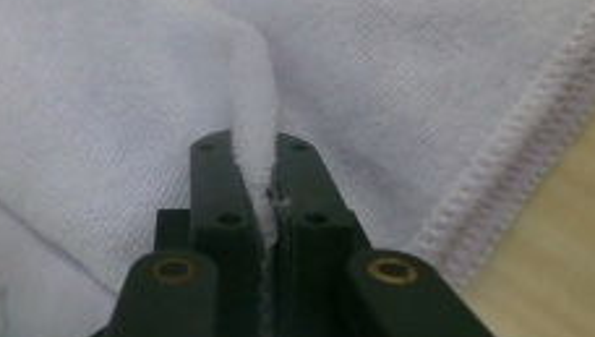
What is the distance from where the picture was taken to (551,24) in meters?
0.119

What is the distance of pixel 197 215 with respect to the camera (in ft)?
0.256

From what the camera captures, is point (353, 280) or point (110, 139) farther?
point (110, 139)

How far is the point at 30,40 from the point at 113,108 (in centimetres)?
3.5

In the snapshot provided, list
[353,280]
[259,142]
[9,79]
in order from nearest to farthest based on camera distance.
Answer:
[353,280], [259,142], [9,79]

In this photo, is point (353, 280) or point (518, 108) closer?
point (353, 280)

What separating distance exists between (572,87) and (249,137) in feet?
0.195

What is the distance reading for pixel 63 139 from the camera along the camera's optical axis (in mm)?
112

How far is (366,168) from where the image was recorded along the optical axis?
4.40 inches

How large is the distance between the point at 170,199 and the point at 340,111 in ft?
0.125

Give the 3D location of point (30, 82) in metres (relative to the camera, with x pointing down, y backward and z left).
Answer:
(-0.020, -0.123, 0.062)

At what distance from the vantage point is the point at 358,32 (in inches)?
4.69

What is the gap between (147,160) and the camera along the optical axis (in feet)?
0.359

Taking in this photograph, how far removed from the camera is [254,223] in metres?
0.080

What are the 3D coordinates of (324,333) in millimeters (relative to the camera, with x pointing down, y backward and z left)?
(22, -80, -3)

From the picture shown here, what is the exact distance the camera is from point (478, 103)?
11.1 cm

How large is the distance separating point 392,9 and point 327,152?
0.108 ft

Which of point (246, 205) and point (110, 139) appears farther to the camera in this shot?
point (110, 139)

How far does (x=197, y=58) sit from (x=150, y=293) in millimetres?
69

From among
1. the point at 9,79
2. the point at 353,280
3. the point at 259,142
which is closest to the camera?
the point at 353,280

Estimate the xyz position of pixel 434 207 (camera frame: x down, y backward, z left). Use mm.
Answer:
(7, -103, -23)

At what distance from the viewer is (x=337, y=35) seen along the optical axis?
120 millimetres
